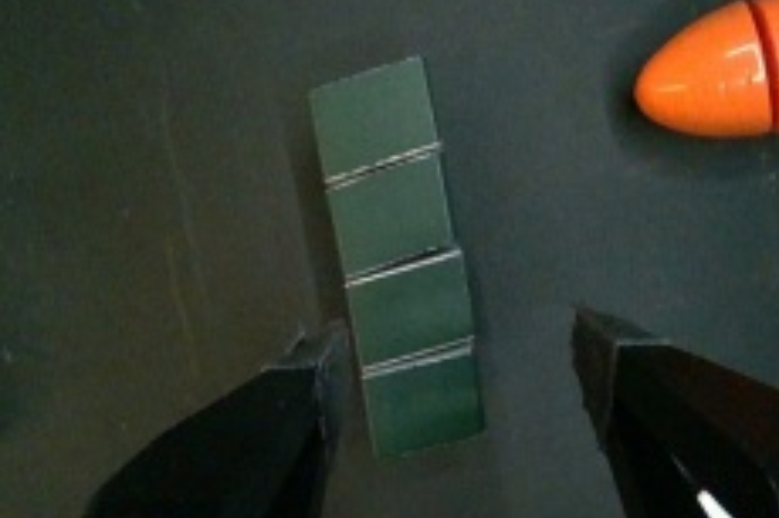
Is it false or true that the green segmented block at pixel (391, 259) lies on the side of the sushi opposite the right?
true
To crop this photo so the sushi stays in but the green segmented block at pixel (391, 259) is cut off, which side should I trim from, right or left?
left
